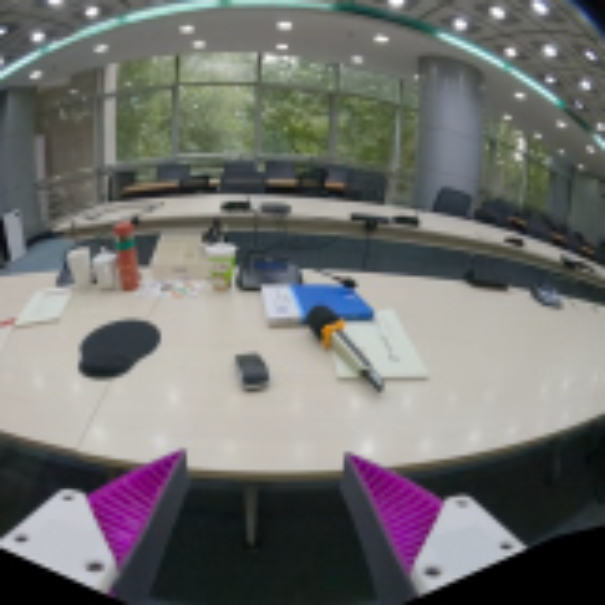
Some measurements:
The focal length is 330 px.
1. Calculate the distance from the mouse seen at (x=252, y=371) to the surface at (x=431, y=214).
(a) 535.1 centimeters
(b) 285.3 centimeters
b
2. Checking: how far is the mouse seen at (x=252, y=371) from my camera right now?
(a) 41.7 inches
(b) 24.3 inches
b
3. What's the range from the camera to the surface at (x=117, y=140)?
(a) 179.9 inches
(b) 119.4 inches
a
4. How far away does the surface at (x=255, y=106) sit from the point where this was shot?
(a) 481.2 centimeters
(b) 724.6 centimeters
a
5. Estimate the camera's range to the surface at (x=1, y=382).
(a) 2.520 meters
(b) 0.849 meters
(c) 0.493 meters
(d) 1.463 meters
c
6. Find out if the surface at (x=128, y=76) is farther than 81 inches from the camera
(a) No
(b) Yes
b
